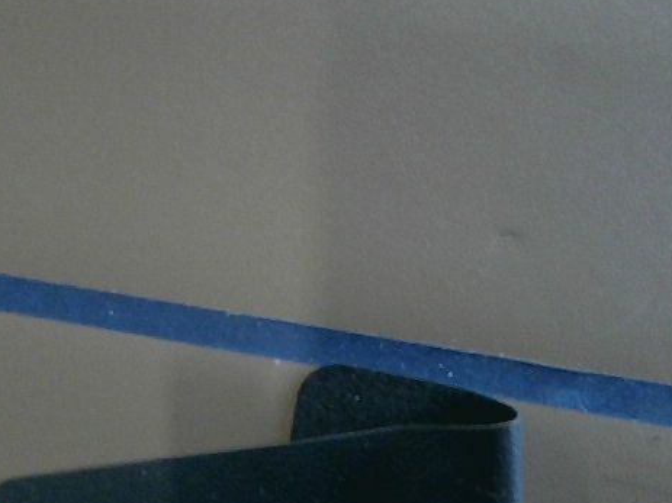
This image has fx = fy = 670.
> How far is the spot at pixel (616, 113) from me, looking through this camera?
It's about 0.154m away.
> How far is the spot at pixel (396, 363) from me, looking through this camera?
It's about 0.166m away.
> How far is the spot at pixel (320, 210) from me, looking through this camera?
It's about 0.168m away.
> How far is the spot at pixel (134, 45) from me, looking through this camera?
It's about 0.175m away.
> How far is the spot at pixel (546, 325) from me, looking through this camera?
It's about 0.159m away.
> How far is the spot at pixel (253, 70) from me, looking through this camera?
It's about 0.169m away.
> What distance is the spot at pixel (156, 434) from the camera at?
Close to 0.180m.
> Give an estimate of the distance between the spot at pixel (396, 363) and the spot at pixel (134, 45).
About 0.105m apart.
